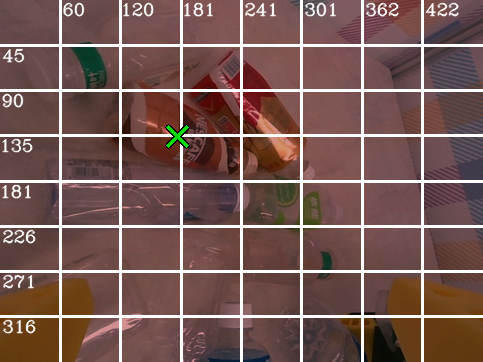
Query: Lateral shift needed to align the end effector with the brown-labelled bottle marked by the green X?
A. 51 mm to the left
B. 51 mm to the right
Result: A
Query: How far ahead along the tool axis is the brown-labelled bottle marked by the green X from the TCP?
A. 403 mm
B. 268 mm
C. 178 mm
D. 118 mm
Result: C
